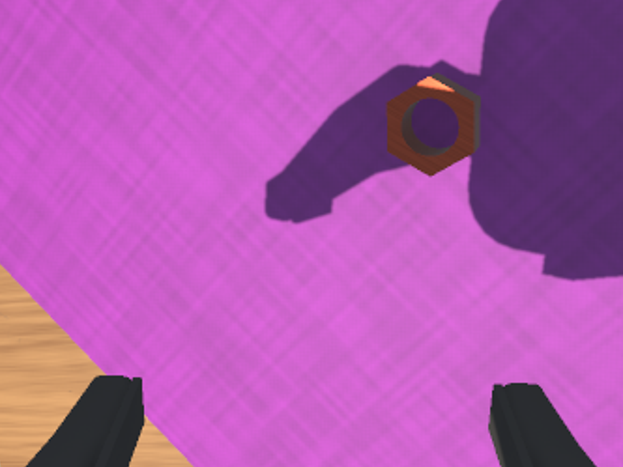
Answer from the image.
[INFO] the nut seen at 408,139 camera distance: 0.173 meters
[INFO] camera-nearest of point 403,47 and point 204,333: point 403,47
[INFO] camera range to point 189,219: 0.206 meters
